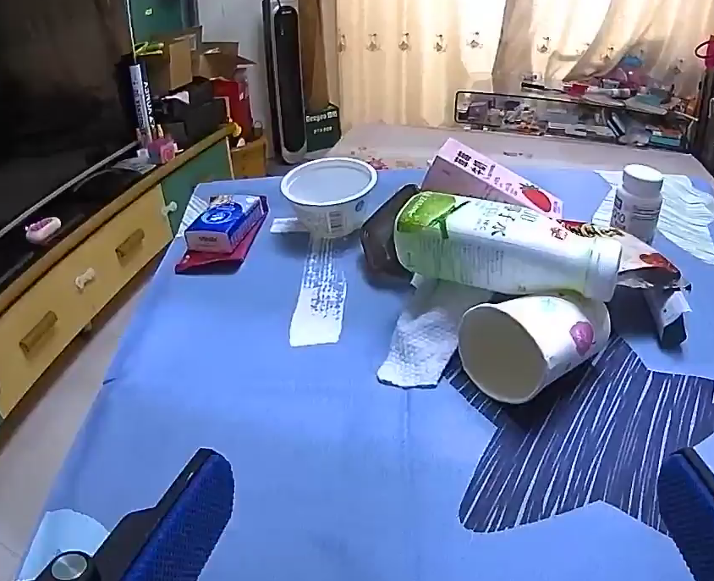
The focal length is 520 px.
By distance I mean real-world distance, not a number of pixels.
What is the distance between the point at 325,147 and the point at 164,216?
1.152m

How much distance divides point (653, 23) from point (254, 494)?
304.2cm

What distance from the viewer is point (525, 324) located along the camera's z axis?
0.948 feet

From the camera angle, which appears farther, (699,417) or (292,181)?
(292,181)

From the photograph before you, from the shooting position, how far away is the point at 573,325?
300 millimetres

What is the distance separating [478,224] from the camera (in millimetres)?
330

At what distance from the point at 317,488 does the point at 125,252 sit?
1643mm

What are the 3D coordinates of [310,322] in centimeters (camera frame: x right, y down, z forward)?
(-3.7, 2.5, 41.2)

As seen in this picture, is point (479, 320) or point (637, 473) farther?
point (479, 320)

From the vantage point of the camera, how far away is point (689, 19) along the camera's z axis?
2.161 metres

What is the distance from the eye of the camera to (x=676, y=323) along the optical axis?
13.47 inches

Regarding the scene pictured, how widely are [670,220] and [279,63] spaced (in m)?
2.255

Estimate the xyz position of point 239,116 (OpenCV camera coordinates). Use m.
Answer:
(-0.593, -0.847, 2.418)

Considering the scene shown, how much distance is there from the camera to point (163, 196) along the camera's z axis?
1872mm

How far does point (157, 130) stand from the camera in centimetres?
197.3

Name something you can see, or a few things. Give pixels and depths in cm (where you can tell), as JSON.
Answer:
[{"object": "tissue pack", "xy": [227, 227], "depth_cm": 49.8}, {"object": "pink carton", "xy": [486, 180], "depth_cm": 42.3}, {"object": "table", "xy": [316, 519], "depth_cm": 26.7}, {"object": "small white pill bottle", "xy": [638, 201], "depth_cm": 42.6}, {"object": "white bowl", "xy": [329, 197]}, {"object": "crumpled napkin", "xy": [418, 341], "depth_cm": 35.8}]

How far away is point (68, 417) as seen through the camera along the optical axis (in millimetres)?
1325

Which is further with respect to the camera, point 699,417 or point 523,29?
point 523,29
